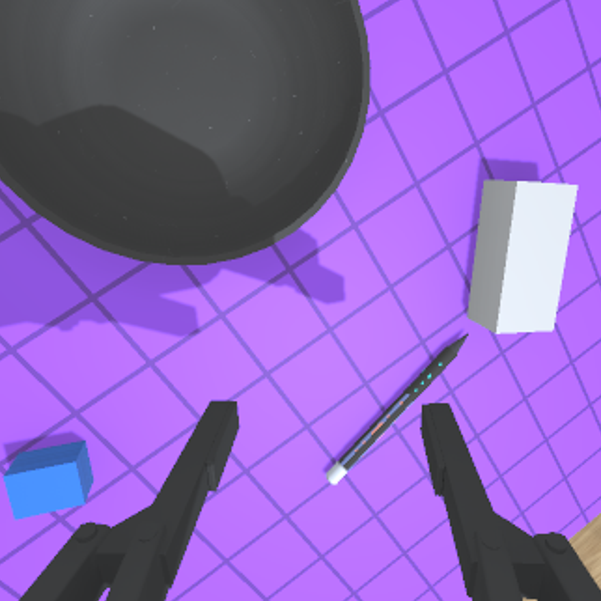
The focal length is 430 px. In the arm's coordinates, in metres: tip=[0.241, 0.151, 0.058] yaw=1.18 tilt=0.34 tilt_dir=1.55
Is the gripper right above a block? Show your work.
Block: pixel (49, 480)
Where the gripper would land: (295, 349)
Offset right in the picture ~ -0.109 m
Offset up in the picture ~ -0.038 m
Picture right, in the arm's axes = (cos(yaw), sin(yaw)) = (cos(1.18), sin(1.18)) = (0.381, 0.925)
Picture up, in the arm's axes = (-sin(yaw), cos(yaw)) = (-0.925, 0.381)
Move = offset right * picture right + offset up * picture up = -0.109 * (0.381, 0.925) + (-0.038) * (-0.925, 0.381) = (-0.006, -0.115) m
Goal = tip + move = (0.241, 0.151) + (-0.006, -0.115) = (0.235, 0.036) m
Length of the move = sqrt((-0.006)**2 + (-0.115)**2) = 0.115 m
Lined up (within 0.02 m)? 0.115 >= 0.02, so no
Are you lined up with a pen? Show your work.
Pen: pixel (394, 411)
Where the gripper would land: (295, 349)
Offset right in the picture ~ 0.052 m
Offset up in the picture ~ -0.039 m
Picture right, in the arm's axes = (cos(yaw), sin(yaw)) = (cos(1.18), sin(1.18)) = (0.381, 0.925)
Picture up, in the arm's axes = (-sin(yaw), cos(yaw)) = (-0.925, 0.381)
Move = offset right * picture right + offset up * picture up = 0.052 * (0.381, 0.925) + (-0.039) * (-0.925, 0.381) = (0.056, 0.033) m
Goal = tip + move = (0.241, 0.151) + (0.056, 0.033) = (0.297, 0.184) m
Length of the move = sqrt(0.056**2 + 0.033**2) = 0.065 m
Lined up (within 0.02 m)? 0.065 >= 0.02, so no
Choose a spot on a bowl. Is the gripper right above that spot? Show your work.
Bowl: pixel (155, 73)
Where the gripper would land: (295, 349)
Offset right in the picture ~ -0.054 m
Offset up in the picture ~ 0.125 m
Picture right, in the arm's axes = (cos(yaw), sin(yaw)) = (cos(1.18), sin(1.18)) = (0.381, 0.925)
Picture up, in the arm's axes = (-sin(yaw), cos(yaw)) = (-0.925, 0.381)
Move = offset right * picture right + offset up * picture up = -0.054 * (0.381, 0.925) + 0.125 * (-0.925, 0.381) = (-0.136, -0.002) m
Goal = tip + move = (0.241, 0.151) + (-0.136, -0.002) = (0.105, 0.149) m
Length of the move = sqrt((-0.136)**2 + (-0.002)**2) = 0.136 m
Lined up (within 0.02 m)? 0.136 >= 0.02, so no
